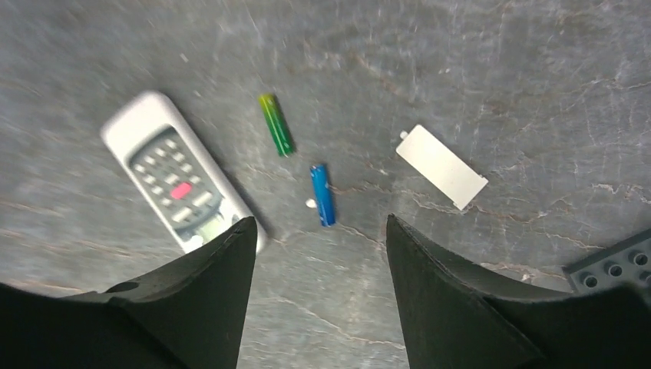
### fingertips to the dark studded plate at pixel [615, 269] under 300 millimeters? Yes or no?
Yes.

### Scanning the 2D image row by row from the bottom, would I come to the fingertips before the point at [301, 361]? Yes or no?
No.

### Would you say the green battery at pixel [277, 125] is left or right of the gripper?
left

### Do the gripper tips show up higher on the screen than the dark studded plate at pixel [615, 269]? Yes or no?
Yes.

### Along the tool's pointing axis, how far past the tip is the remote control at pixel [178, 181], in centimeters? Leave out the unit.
6.5

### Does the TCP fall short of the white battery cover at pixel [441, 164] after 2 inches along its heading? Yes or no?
Yes.

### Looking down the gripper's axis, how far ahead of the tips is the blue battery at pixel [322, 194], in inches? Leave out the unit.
2.3

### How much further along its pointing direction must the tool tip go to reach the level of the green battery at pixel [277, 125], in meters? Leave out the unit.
0.092

